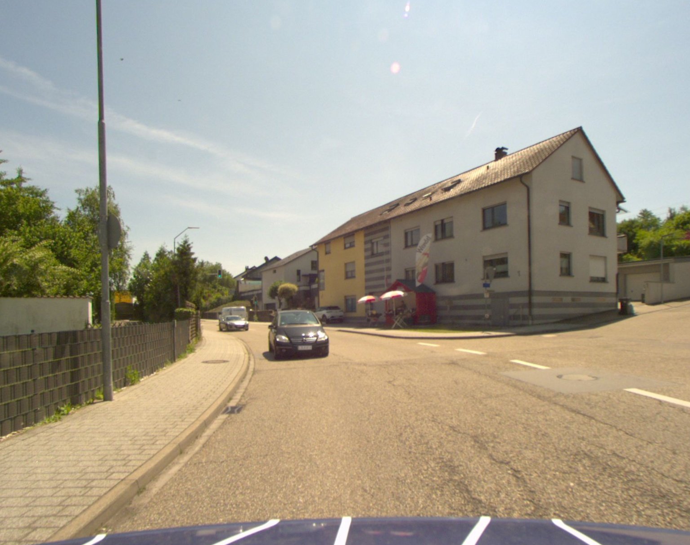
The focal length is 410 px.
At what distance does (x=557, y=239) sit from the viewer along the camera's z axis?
21799 mm

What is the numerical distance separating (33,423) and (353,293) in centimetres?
3049

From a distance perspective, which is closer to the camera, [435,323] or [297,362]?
[297,362]

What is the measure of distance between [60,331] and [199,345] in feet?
18.5

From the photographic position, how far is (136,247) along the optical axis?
3187cm

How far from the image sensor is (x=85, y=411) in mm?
6362

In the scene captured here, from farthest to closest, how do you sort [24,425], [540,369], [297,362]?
[297,362] → [540,369] → [24,425]

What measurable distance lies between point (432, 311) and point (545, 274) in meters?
7.12

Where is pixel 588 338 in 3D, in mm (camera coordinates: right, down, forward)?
(9436, 2584, 15623)

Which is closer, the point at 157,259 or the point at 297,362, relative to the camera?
the point at 297,362

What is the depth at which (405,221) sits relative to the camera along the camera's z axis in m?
29.7

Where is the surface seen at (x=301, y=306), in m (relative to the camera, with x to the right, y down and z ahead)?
(-5.27, 4.28, 49.81)

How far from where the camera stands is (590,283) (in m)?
23.2

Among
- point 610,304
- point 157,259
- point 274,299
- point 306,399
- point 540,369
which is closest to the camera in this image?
point 306,399

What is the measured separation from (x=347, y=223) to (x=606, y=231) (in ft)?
77.5

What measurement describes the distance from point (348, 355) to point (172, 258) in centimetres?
1603

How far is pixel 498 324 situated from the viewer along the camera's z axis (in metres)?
22.2

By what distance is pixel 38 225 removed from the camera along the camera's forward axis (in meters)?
21.2

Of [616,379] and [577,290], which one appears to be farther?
[577,290]

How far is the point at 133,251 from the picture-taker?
3193 cm

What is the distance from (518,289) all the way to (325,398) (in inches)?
663

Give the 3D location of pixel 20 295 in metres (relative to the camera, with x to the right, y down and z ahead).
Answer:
(-11.58, 0.86, 14.69)

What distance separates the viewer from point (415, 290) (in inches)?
1009
